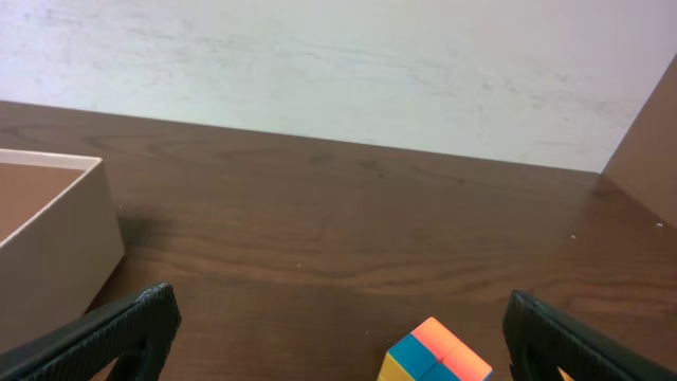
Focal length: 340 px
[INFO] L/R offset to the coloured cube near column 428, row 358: 59mm to the right
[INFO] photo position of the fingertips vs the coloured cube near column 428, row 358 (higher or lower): higher
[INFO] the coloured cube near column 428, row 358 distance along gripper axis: 81mm
